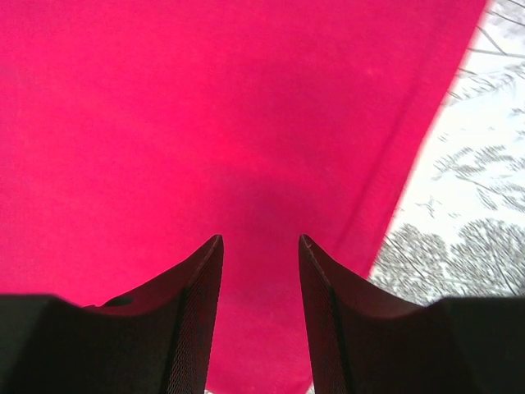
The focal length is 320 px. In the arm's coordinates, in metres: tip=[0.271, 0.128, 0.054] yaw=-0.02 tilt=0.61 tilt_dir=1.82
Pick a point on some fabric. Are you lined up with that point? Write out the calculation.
Fabric: pixel (166, 125)
Going straight down, the gripper lands at: (274, 213)
Gap right in the picture: about -0.062 m
Gap up in the picture: about 0.050 m
Picture right, in the arm's axes = (cos(yaw), sin(yaw)) = (cos(-0.02), sin(-0.02)) = (1.000, -0.020)
Picture up, in the arm's axes = (-sin(yaw), cos(yaw)) = (0.020, 1.000)
Move = gap right * picture right + gap up * picture up = -0.062 * (1.000, -0.020) + 0.050 * (0.020, 1.000) = (-0.061, 0.051) m
Goal = tip + move = (0.271, 0.128) + (-0.061, 0.051) = (0.210, 0.179) m
Length of the move = sqrt((-0.061)^2 + 0.051^2) = 0.080 m
Lined up (within 0.02 m)? 0.080 >= 0.02, so no
